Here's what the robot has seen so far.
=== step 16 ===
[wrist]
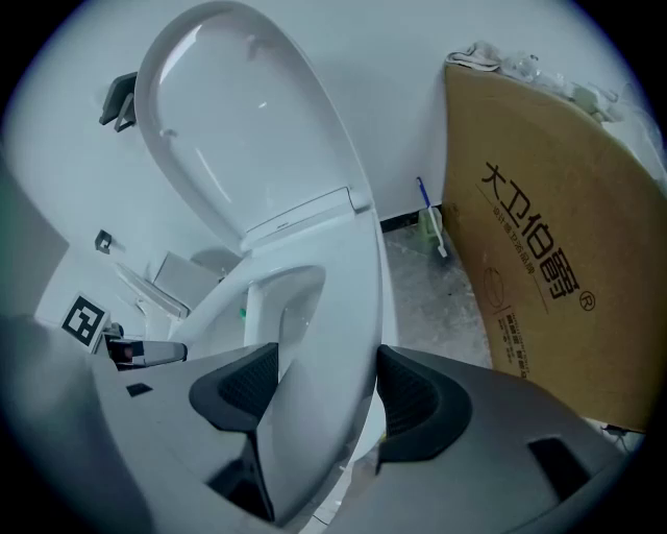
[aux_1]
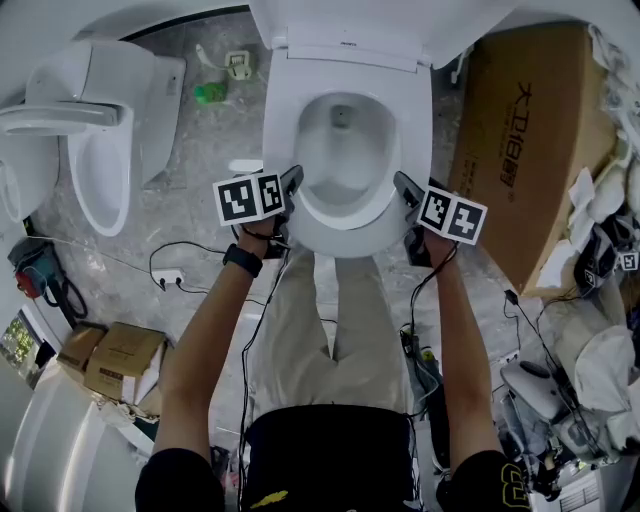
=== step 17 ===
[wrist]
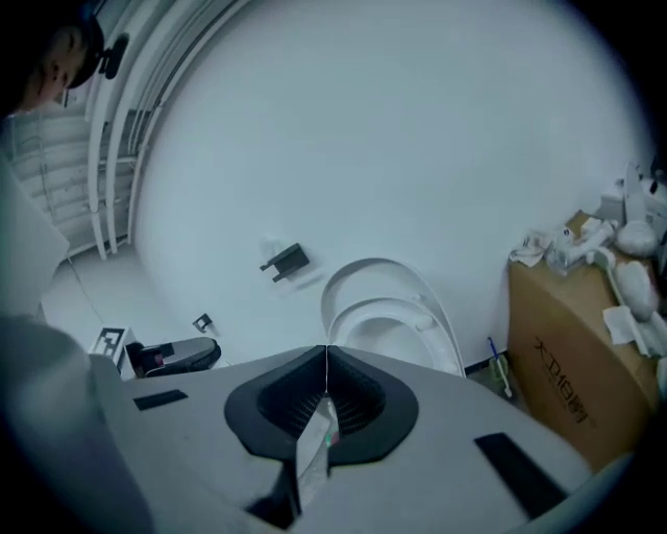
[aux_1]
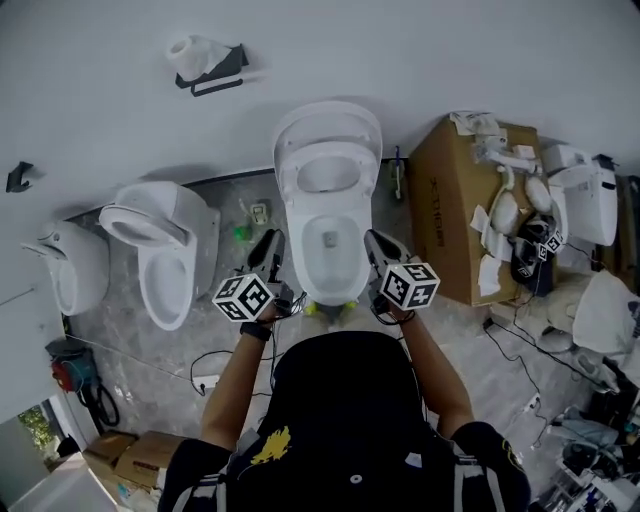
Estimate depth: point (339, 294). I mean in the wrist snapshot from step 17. 18.5 inches.
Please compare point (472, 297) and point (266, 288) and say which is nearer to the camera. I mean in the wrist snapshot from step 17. Point (472, 297).
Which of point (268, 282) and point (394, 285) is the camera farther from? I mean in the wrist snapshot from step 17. Point (268, 282).
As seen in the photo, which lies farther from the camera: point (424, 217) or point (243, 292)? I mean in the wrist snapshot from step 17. Point (243, 292).
